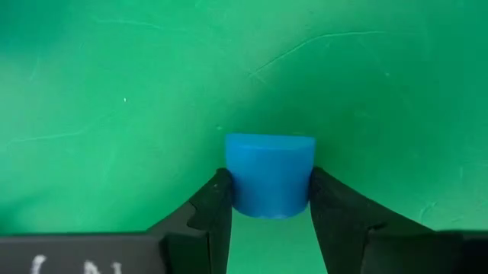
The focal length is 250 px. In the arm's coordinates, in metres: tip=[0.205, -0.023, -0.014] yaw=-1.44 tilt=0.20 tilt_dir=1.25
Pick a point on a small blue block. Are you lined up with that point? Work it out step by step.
Small blue block: pixel (270, 173)
Where the gripper would land: (268, 182)
Error right in the picture ~ 0.001 m
Error up in the picture ~ 0.011 m
Picture right, in the arm's axes = (cos(yaw), sin(yaw)) = (cos(-1.44), sin(-1.44)) = (0.130, -0.991)
Picture up, in the arm's axes = (-sin(yaw), cos(yaw)) = (0.991, 0.130)
Move = error right * picture right + error up * picture up = 0.001 * (0.130, -0.991) + 0.011 * (0.991, 0.130) = (0.011, 0.000) m
New position = tip + move = (0.205, -0.023) + (0.011, 0.000) = (0.216, -0.023) m
Length of the move = sqrt(0.011**2 + 0.000**2) = 0.011 m
Lined up (within 0.02 m)? 0.011 < 0.02, so yes
